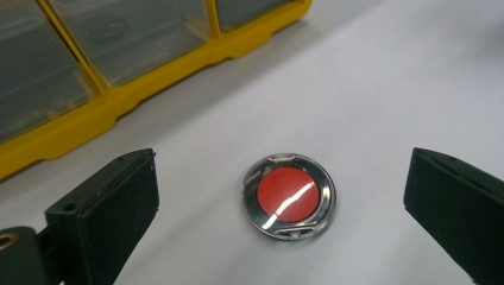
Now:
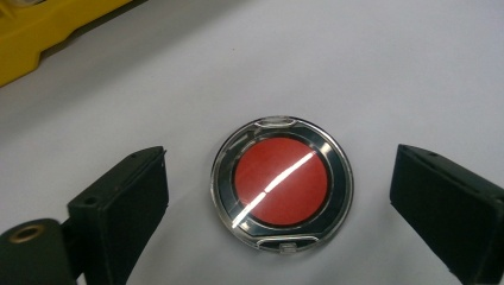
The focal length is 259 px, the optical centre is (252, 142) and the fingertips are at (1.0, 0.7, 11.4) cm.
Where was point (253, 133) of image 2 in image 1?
[268, 165]
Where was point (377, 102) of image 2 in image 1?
[351, 143]
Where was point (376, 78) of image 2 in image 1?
[349, 127]
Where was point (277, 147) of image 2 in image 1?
[285, 173]
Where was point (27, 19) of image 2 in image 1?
[115, 96]
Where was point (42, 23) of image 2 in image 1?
[123, 98]
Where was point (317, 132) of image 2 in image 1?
[311, 163]
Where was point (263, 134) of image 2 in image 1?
[274, 165]
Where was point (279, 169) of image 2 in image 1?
[287, 187]
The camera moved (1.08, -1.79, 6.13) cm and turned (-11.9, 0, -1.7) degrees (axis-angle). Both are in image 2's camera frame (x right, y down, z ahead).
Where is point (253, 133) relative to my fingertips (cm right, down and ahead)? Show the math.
In image 1: (268, 165)
Lens distortion: small
Without the rotation = (268, 165) rotated by (11.9, 0, 1.7) degrees = (268, 111)
Parallax in y = 111 - 133 = -22 px
Pixels from centre = 111 - 142 = -31 px
Depth = (focal length * move down - pixels from centre * move ahead) / parallax = (259 * (-1.79) - (-31) * 6.13) / (-22) = (-463.61 - (-190.03)) / (-22) = -273.58 / (-22) = 12.4 cm
Right of the camera = (x - centre x) * depth / focal length = (253 - 252) * 12.4 / 259 = 0.0 cm
Down from the camera = (y - centre y) * depth / focal length = (133 - 142) * 12.4 / 259 = -0.4 cm
Offset = (right, down, depth) - fingertips = (0.0, -0.4, 12.4) - (1.0, 0.7, 11.4) = (-1.0, -1.1, 1.0) cm
Would the fingertips close on that exact spot? maybe
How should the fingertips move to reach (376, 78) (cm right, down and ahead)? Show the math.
In image 1: (349, 127)
Lens distortion: small
Without the rotation = (349, 127) rotated by (11.9, 0, 1.7) degrees = (353, 75)
Parallax in x = 353 - 376 = -23 px
Pixels from centre = 353 - 252 = 101 px
Depth = (focal length * move right - pixels from centre * move ahead) / parallax = (259 * 1.08 - 101 * 6.13) / (-23) = (279.72 - 619.13) / (-23) = -339.41 / (-23) = 14.8 cm
Right of the camera = (x - centre x) * depth / focal length = (376 - 252) * 14.8 / 259 = 7.1 cm
Down from the camera = (y - centre y) * depth / focal length = (78 - 142) * 14.8 / 259 = -3.7 cm
Offset = (right, down, depth) - fingertips = (7.1, -3.7, 14.8) - (1.0, 0.7, 11.4) = (6.1, -4.4, 3.4) cm
Would the fingertips close on that exact spot? no
